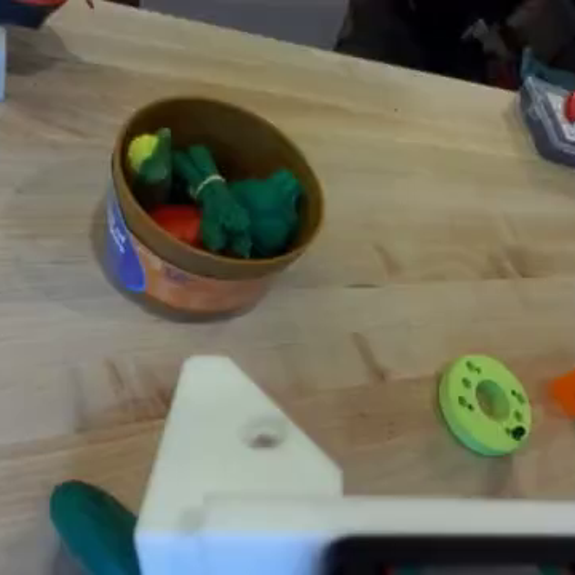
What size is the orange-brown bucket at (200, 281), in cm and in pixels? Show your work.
Real size ≈ 14.9 cm
Opposite edges: (202, 317), (226, 104)
Size in the image = √((226 − 202)² + (317 − 104)²) = 214 px
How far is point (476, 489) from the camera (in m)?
0.47
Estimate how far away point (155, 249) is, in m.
0.35
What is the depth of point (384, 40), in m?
2.27
